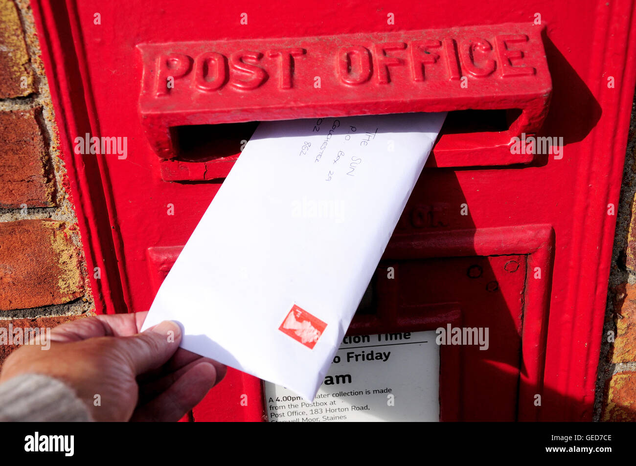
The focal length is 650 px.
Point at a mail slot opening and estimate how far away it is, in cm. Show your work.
Pixel: (241, 131)
Endpoints: (175, 144), (519, 114)
Span in pixels = sqrt((519 - 175)**2 + (144 - 114)**2) = 345 px
Real span ~ 20.3 cm
Distance = focal length * real span / span in pixels = 650 * 20.3 / 345 = 38.2 cm
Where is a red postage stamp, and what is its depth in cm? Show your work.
Pixel: (303, 326)
Endpoints: (286, 317), (319, 337)
Span in pixels = sqrt((319 - 286)**2 + (337 - 317)**2) = 39 px
Real span ~ 2.1 cm
Distance = focal length * real span / span in pixels = 650 * 2.1 / 39 = 35.0 cm
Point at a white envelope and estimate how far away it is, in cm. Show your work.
Pixel: (294, 243)
Endpoints: (210, 355), (390, 116)
Span in pixels = sqrt((390 - 210)**2 + (355 - 116)**2) = 299 px
Real span ~ 16.5 cm
Distance = focal length * real span / span in pixels = 650 * 16.5 / 299 = 35.9 cm
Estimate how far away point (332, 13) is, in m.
0.353
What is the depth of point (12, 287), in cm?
43.1
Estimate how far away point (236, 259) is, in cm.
35.8
